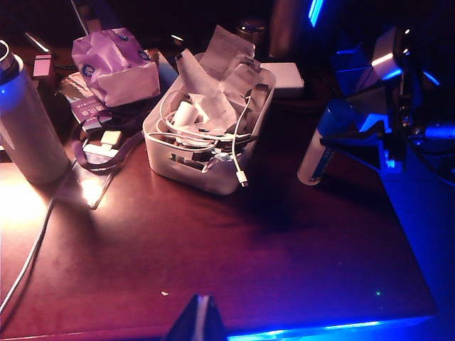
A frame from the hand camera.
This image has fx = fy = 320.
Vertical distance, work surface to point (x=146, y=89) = 0.039 meters
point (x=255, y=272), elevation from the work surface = 0.000 meters
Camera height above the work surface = 0.423 meters
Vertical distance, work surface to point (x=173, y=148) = 0.076 meters
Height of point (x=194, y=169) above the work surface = 0.048 meters
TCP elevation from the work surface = 0.323 meters
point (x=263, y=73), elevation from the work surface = 0.081 meters
